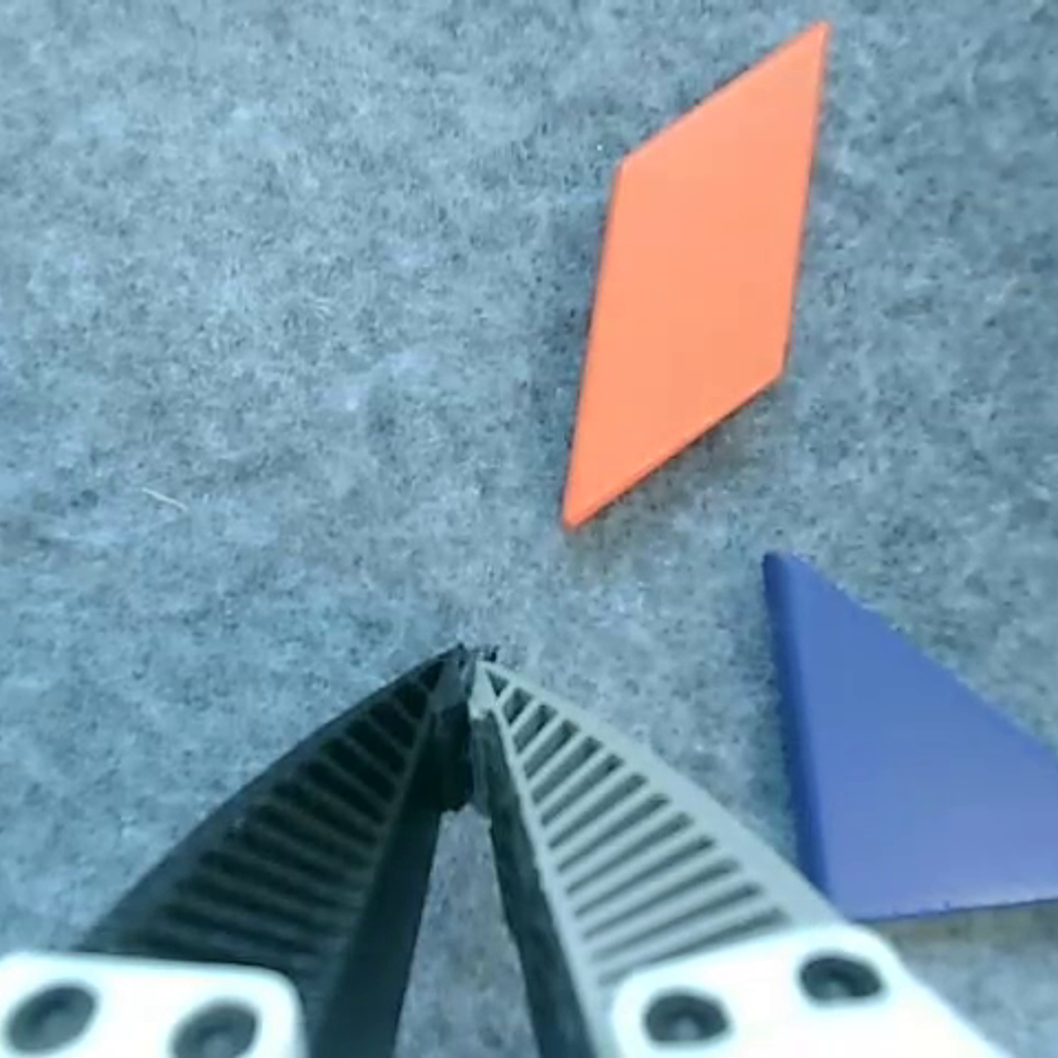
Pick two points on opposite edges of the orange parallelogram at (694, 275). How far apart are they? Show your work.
Actual size ≈ 2.4 cm
Endpoints: (603, 261), (792, 291)
Size in the image = √((792 - 603)² + (291 - 261)²) = 191 px
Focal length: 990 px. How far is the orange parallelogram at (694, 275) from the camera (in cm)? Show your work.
Distance from the camera = focal length · actual size / size in the image = 990 · 2.4 / 191 = 12.4 cm
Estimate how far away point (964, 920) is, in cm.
12.7
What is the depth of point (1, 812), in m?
0.131
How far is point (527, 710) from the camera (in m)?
0.111
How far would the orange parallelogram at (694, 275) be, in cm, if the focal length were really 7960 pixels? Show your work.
Distance from the camera = focal length · actual size / size in the image = 7960 · 2.4 / 191 = 100.0 cm
